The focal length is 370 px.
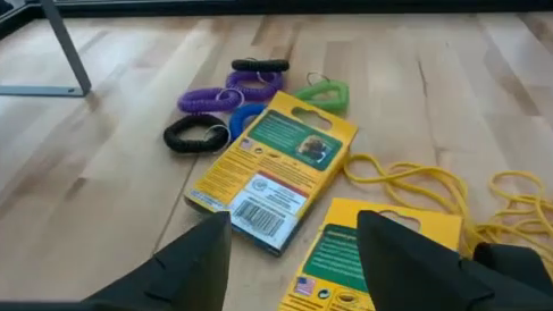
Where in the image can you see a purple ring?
(214,97)

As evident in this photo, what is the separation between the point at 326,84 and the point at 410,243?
0.845ft

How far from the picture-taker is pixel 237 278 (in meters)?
0.204

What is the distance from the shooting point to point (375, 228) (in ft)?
0.310

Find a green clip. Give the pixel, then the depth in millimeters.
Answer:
[321, 95], 331 millimeters

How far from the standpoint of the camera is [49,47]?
46.5 cm

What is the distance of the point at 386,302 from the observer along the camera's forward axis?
88mm

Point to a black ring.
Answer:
[193,132]

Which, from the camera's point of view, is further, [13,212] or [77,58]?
[77,58]

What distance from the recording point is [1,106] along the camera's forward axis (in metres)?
0.361

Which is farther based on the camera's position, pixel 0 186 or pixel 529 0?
pixel 529 0

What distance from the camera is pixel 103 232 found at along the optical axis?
0.233m

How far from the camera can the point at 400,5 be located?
470 millimetres

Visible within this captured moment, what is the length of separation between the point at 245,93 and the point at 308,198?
142mm

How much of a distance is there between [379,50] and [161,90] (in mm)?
234

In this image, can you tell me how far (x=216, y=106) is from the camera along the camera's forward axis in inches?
12.46

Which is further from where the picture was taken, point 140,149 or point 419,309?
point 140,149

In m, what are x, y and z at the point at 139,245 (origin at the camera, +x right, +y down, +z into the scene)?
(-0.086, 0.056, 0.224)

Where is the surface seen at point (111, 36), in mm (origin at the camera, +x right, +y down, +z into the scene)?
(-219, -158, 480)

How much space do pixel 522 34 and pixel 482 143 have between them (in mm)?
212
